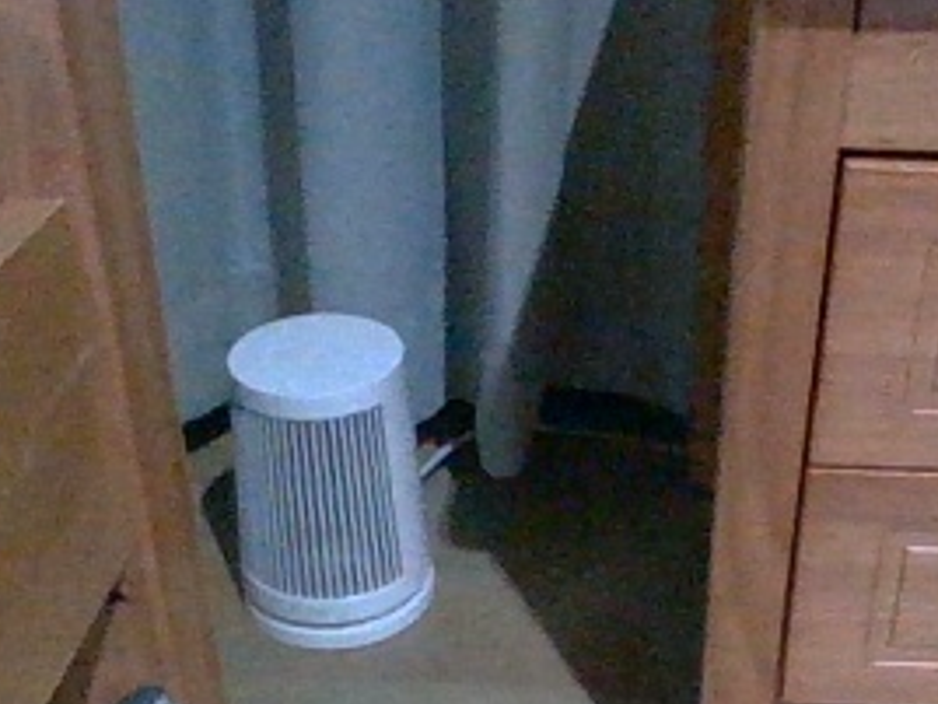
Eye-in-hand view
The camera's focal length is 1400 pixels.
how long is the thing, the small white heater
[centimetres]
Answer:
22.1
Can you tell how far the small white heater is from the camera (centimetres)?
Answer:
91.7
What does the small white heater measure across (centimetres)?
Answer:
11.8
